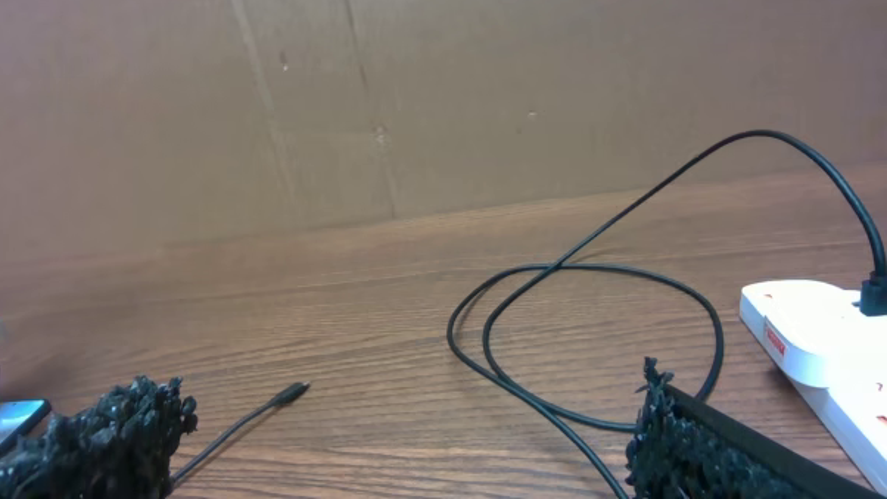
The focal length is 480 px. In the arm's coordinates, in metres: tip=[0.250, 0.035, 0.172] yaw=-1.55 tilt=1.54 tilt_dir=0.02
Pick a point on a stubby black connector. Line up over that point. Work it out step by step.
Stubby black connector: at (873, 306)
Spot straight below the gripper: below the picture
Offset right in the picture ≈ 0.240 m
Offset up in the picture ≈ 0.155 m
Picture right, in the arm's axes = (cos(yaw), sin(yaw)) = (cos(-1.55), sin(-1.55)) = (0.021, -1.000)
Picture up, in the arm's axes = (-sin(yaw), cos(yaw)) = (1.000, 0.021)
Move = offset right · picture right + offset up · picture up = 0.240 · (0.021, -1.000) + 0.155 · (1.000, 0.021) = (0.160, -0.237) m
Target = tip + move = (0.250, 0.035) + (0.160, -0.237) = (0.410, -0.202) m
Length of the move = √(0.160² + (-0.237)²) = 0.286 m
Already lined up (within 0.02 m)? 0.286 ≥ 0.02, so no
